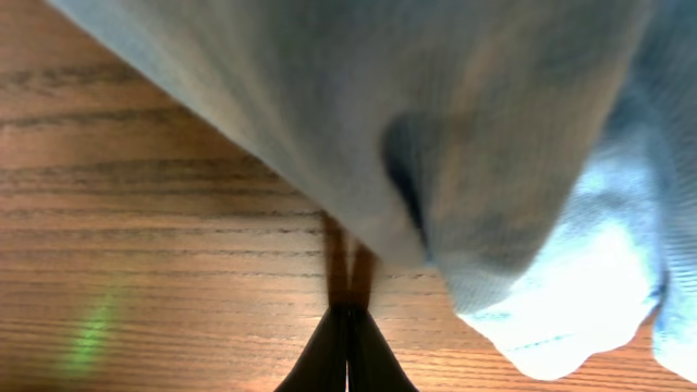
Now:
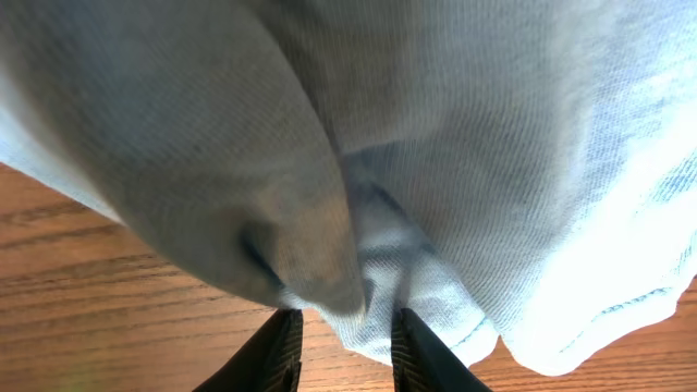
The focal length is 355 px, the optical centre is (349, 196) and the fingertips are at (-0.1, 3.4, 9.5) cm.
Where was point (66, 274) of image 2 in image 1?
[104, 175]
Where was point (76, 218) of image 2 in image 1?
[117, 91]
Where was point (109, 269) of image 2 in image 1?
[158, 174]
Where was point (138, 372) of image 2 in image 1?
[180, 305]
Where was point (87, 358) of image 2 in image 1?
[124, 281]
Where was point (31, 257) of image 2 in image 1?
[56, 143]
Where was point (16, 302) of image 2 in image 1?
[40, 202]
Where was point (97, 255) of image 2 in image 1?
[143, 153]
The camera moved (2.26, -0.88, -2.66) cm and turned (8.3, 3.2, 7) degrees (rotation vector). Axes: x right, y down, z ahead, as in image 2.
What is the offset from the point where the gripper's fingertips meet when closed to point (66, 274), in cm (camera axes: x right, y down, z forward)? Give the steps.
Same point in image 1: (104, 175)
Lens distortion: small, but the point shifts too little to triangulate reliably
Depth ≈ 9.0 cm
Right of the camera = (x - centre x) * depth / focal length = (66 - 349) * 9.0 / 355 = -7.2 cm
Down from the camera = (y - centre y) * depth / focal length = (274 - 196) * 9.0 / 355 = 2.0 cm
Offset = (right, down, depth) - fingertips = (-7.2, 2.0, 9.0) - (-0.1, 3.4, 9.5) = (-7.1, -1.4, -0.5) cm
Between the fingers? no
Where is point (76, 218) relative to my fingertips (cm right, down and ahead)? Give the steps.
Same point in image 1: (117, 91)
Lens distortion: small
Corrected for the turn = (117, 91) rotated by (-8.3, -3.2, -7) degrees = (86, 172)
Shift in y = 172 - 218 = -46 px
Pixels from centre = 172 - 196 = -24 px
Depth = (focal length * move down - pixels from centre * move ahead) / shift = (355 * (-0.88) - (-24) * (-2.66)) / (-46) = (-312.4 - 63.84) / (-46) = -376.24 / (-46) = 8.2 cm
Right of the camera = (x - centre x) * depth / focal length = (76 - 349) * 8.2 / 355 = -6.3 cm
Down from the camera = (y - centre y) * depth / focal length = (218 - 196) * 8.2 / 355 = 0.5 cm
Offset = (right, down, depth) - fingertips = (-6.3, 0.5, 8.2) - (-0.1, 3.4, 9.5) = (-6.2, -2.9, -1.3) cm
Between the fingers? no
